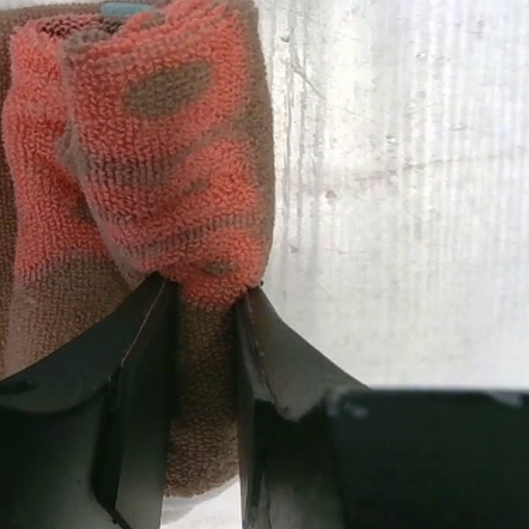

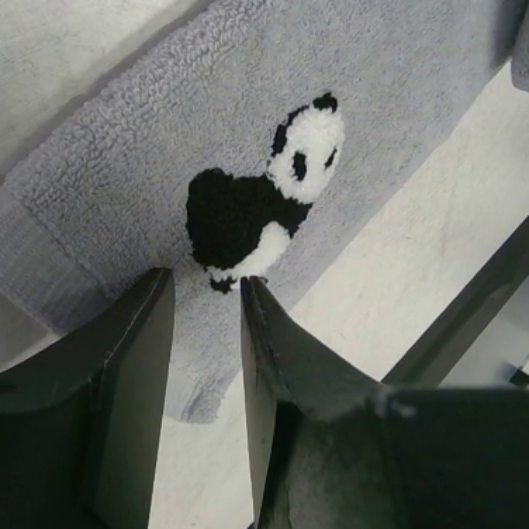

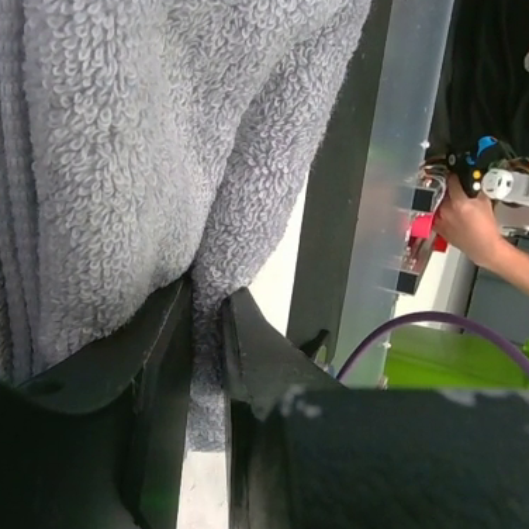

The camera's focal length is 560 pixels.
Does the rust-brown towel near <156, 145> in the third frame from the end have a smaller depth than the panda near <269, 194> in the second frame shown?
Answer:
Yes.
